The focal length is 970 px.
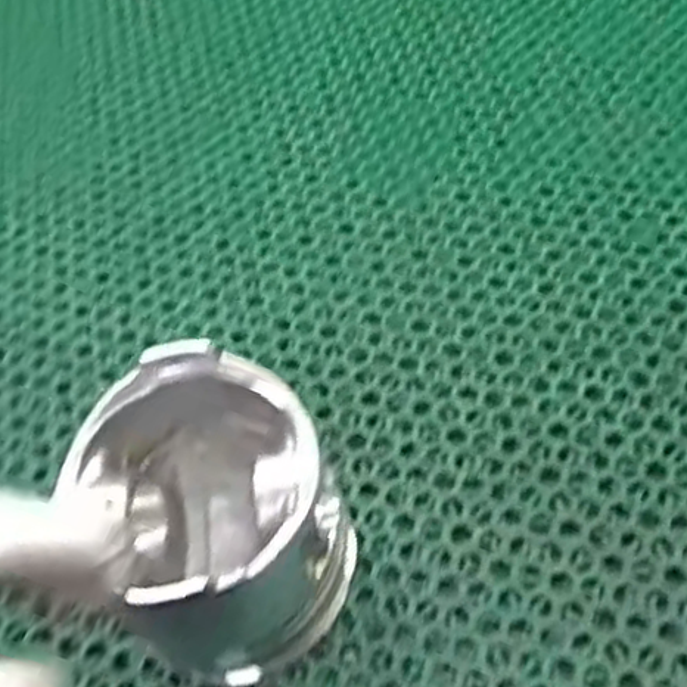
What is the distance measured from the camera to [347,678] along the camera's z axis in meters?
0.37

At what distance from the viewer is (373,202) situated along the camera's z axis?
1.627ft

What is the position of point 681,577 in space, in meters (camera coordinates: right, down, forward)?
(0.127, 0.087, 0.362)

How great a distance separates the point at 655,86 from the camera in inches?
20.06

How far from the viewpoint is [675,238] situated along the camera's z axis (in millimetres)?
448

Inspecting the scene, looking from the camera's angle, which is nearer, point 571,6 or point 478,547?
point 478,547

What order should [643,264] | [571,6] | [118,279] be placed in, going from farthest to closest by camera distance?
[571,6] → [118,279] → [643,264]

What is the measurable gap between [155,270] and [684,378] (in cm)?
26.0

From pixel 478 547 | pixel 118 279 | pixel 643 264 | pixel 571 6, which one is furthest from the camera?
pixel 571 6

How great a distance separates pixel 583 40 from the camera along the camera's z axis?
54.1 cm

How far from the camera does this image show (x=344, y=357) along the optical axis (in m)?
0.45

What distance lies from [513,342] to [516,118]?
0.15m

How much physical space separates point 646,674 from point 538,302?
0.17m

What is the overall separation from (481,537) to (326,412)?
0.293 feet

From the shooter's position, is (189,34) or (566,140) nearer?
(566,140)

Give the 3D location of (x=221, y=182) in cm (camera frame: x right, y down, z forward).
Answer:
(-6.4, -8.7, 52.3)

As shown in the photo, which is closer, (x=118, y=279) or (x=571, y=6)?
(x=118, y=279)

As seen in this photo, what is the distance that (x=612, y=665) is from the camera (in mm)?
350

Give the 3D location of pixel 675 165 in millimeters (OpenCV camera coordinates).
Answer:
(170, -91, 475)

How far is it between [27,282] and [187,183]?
95mm

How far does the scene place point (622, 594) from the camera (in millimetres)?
363

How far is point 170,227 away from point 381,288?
0.400 feet

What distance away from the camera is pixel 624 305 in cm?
43.2
